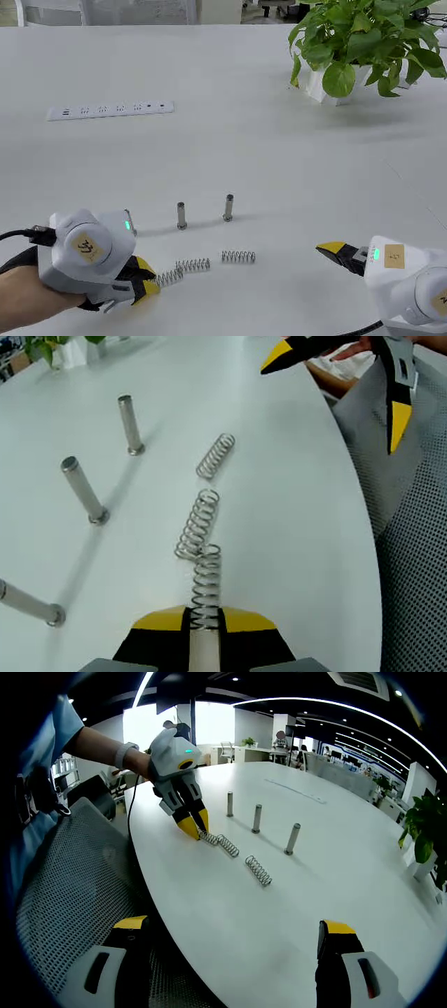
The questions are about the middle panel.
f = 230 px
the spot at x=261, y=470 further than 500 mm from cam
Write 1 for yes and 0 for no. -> 0
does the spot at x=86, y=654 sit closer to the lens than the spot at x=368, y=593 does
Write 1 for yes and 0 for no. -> 1
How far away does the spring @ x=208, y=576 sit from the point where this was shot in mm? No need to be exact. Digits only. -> 138
